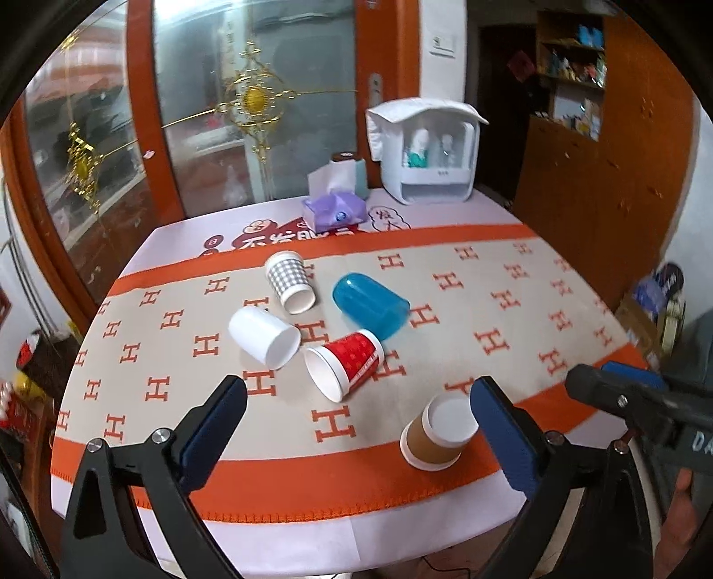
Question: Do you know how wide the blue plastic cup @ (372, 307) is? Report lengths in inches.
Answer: 2.7 inches.

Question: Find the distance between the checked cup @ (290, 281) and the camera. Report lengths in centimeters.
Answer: 40.6 centimeters.

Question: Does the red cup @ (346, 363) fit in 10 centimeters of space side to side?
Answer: Yep.

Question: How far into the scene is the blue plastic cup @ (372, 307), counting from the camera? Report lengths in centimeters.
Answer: 36.5 centimeters.

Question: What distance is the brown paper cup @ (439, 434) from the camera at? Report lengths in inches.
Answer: 8.4 inches.

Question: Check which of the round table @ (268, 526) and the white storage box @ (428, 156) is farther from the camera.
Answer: The white storage box.

